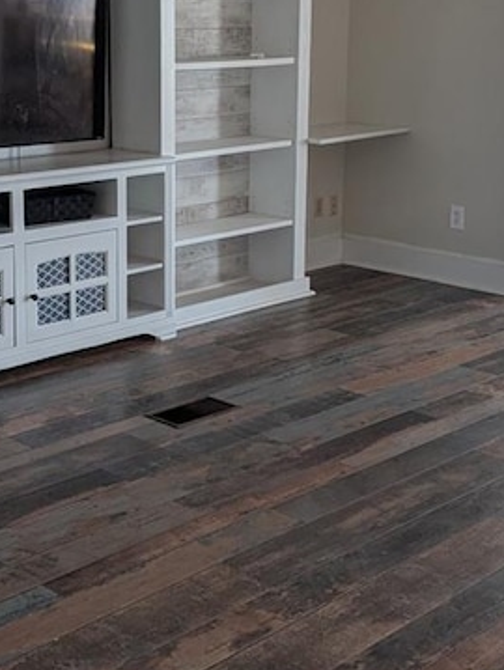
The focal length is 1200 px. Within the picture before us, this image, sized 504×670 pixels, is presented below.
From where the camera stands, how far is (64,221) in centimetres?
481

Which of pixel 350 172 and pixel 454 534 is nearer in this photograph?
pixel 454 534

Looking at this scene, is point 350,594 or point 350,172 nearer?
point 350,594

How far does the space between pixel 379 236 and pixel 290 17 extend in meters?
1.51

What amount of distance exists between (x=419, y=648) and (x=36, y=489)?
1.37 m

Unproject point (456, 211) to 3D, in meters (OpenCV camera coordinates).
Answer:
(1.07, -0.65, 6.29)

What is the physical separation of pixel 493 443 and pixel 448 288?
2270 millimetres

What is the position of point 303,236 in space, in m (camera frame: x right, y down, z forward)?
(0.26, -0.50, 5.99)

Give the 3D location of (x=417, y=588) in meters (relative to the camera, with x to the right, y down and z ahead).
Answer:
(0.42, 0.65, 3.12)

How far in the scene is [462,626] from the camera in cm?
295

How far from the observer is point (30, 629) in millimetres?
2910

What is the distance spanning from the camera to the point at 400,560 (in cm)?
327

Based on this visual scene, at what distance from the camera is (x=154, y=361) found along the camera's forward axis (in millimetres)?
4979

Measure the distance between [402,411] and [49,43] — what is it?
2.07 metres

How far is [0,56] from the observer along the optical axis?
4.72 metres

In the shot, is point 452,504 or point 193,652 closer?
point 193,652

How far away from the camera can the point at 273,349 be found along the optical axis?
516cm

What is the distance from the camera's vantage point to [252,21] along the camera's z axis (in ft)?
19.0

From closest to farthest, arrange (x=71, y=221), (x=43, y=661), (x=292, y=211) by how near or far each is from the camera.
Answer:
(x=43, y=661) → (x=71, y=221) → (x=292, y=211)

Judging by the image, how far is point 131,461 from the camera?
12.8 ft

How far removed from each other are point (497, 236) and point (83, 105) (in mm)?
2293

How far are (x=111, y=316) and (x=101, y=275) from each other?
0.64 feet

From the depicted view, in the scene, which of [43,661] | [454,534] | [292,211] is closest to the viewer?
[43,661]
